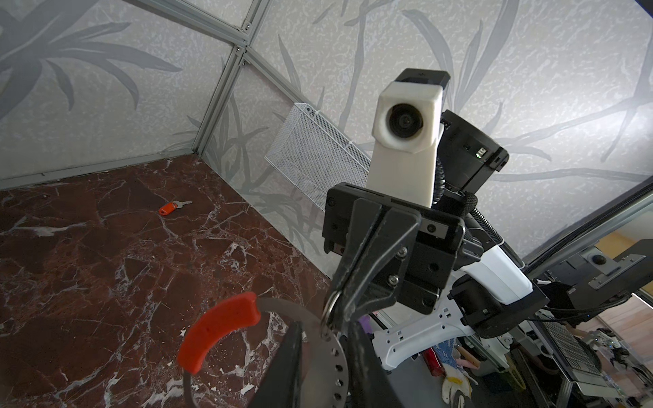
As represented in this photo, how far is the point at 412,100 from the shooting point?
4.75 inches

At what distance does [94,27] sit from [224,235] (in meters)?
0.464

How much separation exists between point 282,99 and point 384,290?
0.693 meters

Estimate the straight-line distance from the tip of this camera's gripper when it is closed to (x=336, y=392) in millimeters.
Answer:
25

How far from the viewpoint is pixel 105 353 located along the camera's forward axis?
0.356 meters

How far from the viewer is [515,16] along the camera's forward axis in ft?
1.698

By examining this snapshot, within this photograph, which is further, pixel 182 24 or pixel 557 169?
pixel 557 169

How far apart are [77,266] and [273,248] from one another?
1.407 feet

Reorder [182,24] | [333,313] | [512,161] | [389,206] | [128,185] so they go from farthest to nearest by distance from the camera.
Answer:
1. [512,161]
2. [128,185]
3. [182,24]
4. [389,206]
5. [333,313]

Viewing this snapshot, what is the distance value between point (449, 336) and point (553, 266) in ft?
1.435

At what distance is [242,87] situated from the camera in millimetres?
744

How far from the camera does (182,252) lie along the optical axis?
0.538 metres

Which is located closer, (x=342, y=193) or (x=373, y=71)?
(x=342, y=193)

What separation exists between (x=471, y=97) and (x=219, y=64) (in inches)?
27.93

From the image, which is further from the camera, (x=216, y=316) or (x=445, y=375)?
(x=445, y=375)

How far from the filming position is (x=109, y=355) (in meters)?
0.357

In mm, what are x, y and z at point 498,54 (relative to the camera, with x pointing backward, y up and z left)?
(-546, 332, -415)

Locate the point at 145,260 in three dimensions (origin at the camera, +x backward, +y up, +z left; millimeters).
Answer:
(-477, -113, 375)

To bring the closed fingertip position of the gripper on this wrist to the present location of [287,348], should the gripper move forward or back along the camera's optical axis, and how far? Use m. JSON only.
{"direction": "back", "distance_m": 0.018}

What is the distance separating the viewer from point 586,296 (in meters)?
0.571

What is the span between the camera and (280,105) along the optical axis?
2.394 ft

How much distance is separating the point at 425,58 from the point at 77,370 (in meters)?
0.879

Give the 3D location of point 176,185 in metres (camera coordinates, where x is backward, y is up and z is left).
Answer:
(-0.655, 0.046, 0.426)

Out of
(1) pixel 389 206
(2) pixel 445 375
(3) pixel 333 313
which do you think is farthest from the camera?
(2) pixel 445 375

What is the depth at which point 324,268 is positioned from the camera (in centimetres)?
87.7

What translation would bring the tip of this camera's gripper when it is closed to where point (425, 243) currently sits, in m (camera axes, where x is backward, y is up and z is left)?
(-0.072, 0.023, -0.074)

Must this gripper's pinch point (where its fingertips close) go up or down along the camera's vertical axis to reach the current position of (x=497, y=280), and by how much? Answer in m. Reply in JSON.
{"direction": "down", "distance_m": 0.058}
